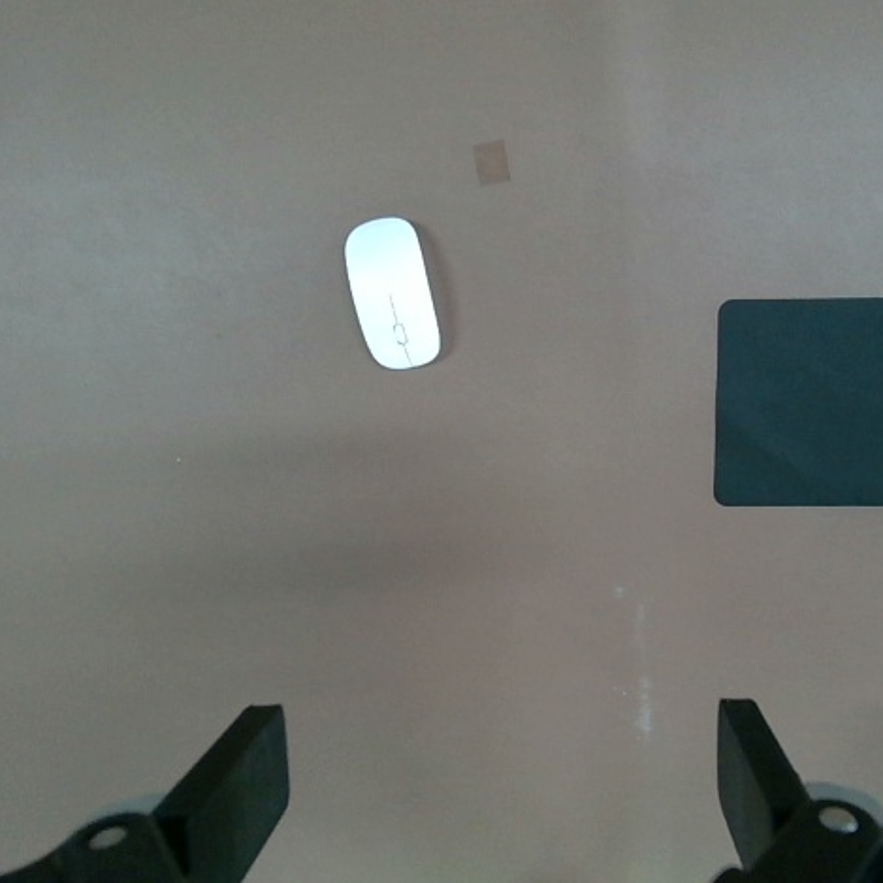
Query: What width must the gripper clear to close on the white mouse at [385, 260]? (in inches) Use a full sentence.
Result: The real width of the white mouse at [385, 260] is roughly 2.4 in.
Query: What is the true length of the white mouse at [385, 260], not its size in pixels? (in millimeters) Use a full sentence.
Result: Measured end to end, the white mouse at [385, 260] is approximately 113 mm.
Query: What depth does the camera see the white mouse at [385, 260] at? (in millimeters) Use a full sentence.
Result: The white mouse at [385, 260] lies at roughly 552 mm from the camera.
